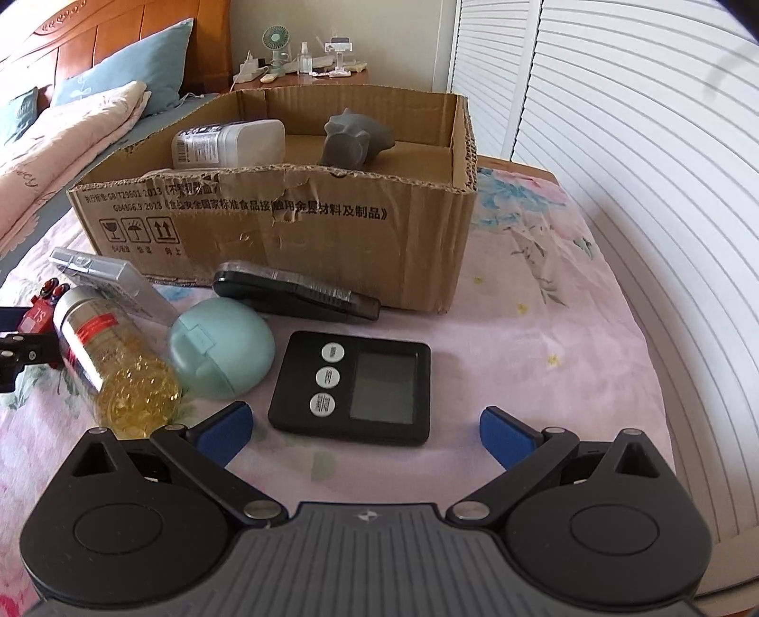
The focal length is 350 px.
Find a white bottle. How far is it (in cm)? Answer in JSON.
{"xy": [304, 60], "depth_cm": 97.2}
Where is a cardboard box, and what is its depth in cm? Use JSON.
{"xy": [383, 232], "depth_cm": 15.1}
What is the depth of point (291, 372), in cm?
15.7
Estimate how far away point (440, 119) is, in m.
0.31
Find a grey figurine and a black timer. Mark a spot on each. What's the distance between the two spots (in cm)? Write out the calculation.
Grey figurine: pixel (356, 138), depth ≈ 23.8 cm
Black timer: pixel (354, 388), depth ≈ 15.2 cm
Offset across the image ≈ 16.7 cm
Depth offset = 23.8 - 15.2 = 8.6 cm
Distance = √(offset across the image² + depth offset²) = √(16.7² + 8.6²) = 18.8 cm
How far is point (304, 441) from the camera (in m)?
0.14
